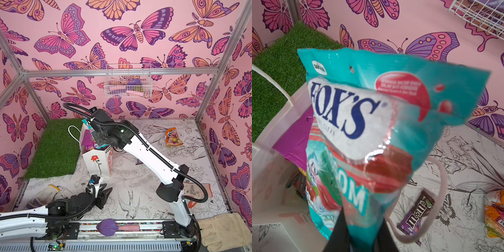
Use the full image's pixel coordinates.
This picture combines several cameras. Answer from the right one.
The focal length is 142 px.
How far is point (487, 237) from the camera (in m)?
0.397
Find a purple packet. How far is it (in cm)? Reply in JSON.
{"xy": [294, 139], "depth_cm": 20.5}
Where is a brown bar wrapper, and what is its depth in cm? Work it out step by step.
Pixel: (417, 215)
Edge pixels: (404, 232), (430, 196)
Apparent span = sqrt((430 - 404)^2 + (232 - 196)^2) = 44 px
Physical span: about 11.5 cm
Distance from the camera = focal length * physical span / apparent span = 142 * 11.5 / 44 = 37.1 cm
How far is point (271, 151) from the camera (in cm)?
19.2
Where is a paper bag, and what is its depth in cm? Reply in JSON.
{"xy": [260, 185], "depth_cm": 19.4}
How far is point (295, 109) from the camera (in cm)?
20.4
